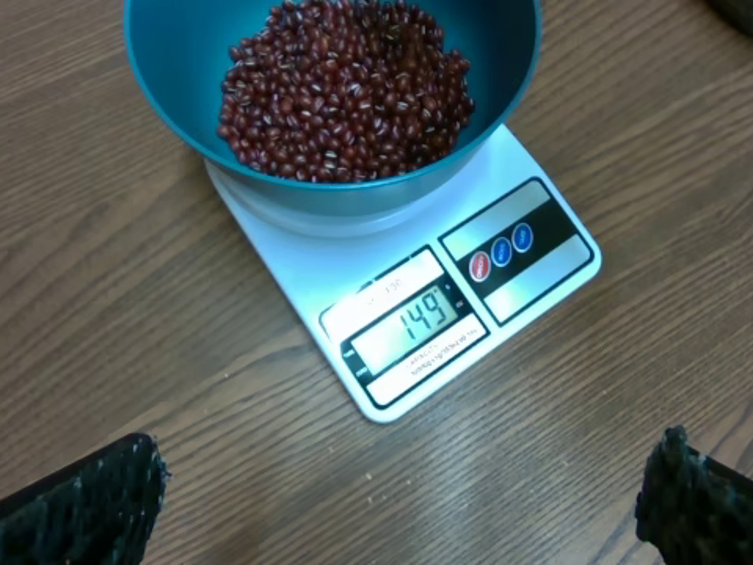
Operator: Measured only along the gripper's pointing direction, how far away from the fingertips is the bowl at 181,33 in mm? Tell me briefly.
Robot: 182 millimeters along the approach axis.
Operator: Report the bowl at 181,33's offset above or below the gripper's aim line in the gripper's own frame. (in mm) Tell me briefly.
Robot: Approximately 74 millimeters up.
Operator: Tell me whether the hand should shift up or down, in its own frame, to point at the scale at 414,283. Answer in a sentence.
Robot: In the gripper's frame, the vertical direction toward the scale at 414,283 is down.
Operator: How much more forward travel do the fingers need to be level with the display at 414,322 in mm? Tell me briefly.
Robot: About 149 millimeters.
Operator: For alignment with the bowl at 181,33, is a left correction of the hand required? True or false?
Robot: true
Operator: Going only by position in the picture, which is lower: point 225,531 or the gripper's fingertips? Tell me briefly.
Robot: In the picture, point 225,531 appears lower than the gripper's fingertips.
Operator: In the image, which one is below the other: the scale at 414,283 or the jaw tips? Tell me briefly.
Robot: The jaw tips appear below the scale at 414,283 in the image.
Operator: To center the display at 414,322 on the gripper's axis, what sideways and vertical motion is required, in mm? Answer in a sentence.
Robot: The gripper should go 2 millimeters right and 56 millimeters down.
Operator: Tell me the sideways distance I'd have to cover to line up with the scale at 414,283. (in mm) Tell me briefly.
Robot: 2 millimeters right, more or less.
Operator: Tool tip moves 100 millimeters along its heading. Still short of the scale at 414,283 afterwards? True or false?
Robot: true
